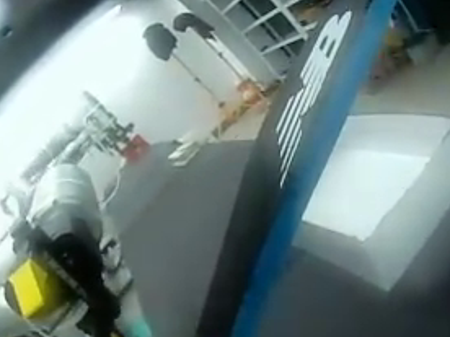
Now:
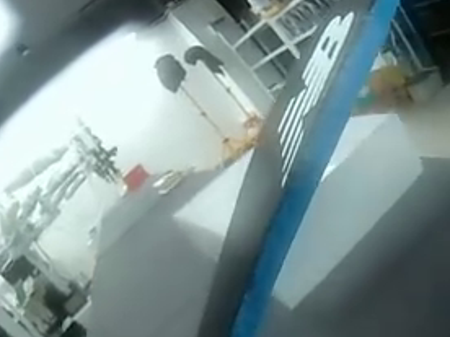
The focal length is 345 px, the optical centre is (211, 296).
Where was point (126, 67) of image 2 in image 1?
[115, 40]
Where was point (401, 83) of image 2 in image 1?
[399, 46]
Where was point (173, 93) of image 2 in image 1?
[165, 61]
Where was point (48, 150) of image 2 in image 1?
[62, 130]
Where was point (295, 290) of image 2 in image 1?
[390, 275]
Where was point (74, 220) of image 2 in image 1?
hidden
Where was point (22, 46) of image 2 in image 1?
[6, 28]
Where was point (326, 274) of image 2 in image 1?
[411, 260]
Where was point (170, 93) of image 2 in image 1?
[161, 61]
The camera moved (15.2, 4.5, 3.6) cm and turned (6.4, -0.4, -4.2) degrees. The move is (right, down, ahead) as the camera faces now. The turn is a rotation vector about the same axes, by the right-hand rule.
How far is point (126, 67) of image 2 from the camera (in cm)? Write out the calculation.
Match in image 1: (115, 40)
Lens distortion: too large to triangulate
Estimated depth ~ 377.2 cm
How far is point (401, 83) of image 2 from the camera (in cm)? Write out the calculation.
Match in image 1: (399, 46)
Lens distortion: too large to triangulate
Estimated depth ~ 235.7 cm
